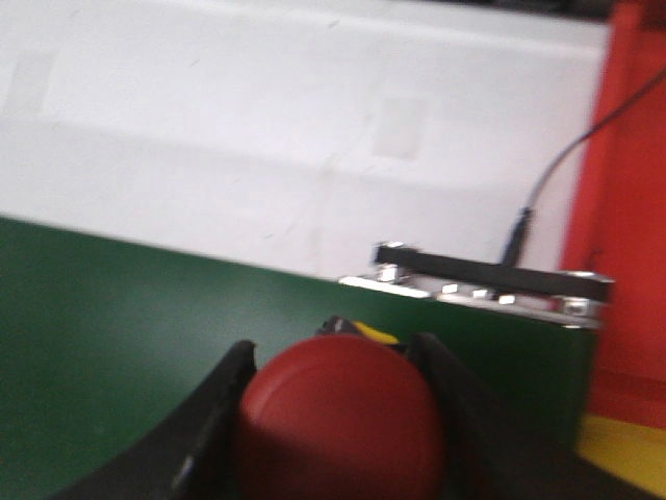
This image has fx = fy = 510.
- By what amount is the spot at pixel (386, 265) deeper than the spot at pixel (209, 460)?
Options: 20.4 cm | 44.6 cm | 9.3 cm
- 20.4 cm
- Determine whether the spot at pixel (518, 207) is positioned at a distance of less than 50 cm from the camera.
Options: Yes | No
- Yes
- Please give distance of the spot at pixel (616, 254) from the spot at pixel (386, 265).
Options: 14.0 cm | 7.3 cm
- 14.0 cm
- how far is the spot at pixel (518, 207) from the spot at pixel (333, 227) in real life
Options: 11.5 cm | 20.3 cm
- 11.5 cm
